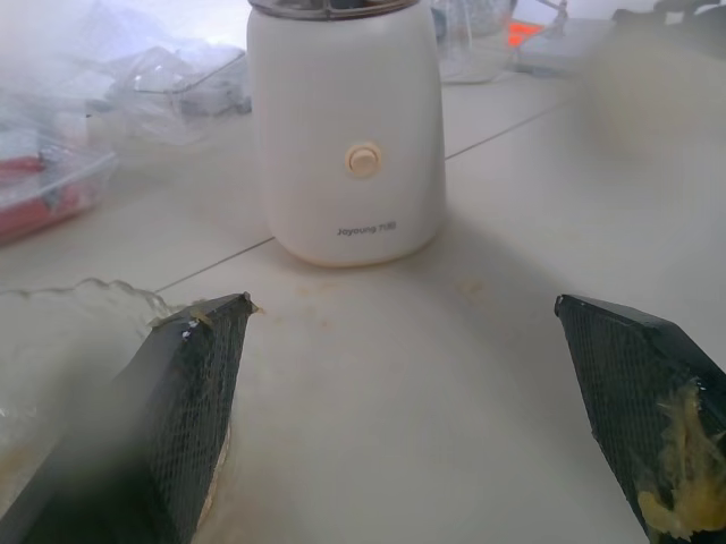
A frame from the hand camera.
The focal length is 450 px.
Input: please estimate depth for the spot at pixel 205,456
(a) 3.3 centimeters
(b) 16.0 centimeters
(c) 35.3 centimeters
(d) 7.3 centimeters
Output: d
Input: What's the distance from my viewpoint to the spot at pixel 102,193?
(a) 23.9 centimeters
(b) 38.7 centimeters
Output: b
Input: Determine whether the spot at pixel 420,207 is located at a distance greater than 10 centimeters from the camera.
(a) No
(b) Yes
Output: b
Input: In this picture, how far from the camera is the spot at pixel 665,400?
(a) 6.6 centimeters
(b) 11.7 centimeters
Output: a
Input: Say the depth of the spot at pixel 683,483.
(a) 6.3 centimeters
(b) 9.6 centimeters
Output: a
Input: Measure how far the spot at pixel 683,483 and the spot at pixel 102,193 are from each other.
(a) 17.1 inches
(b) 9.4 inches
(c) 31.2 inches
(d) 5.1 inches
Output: a
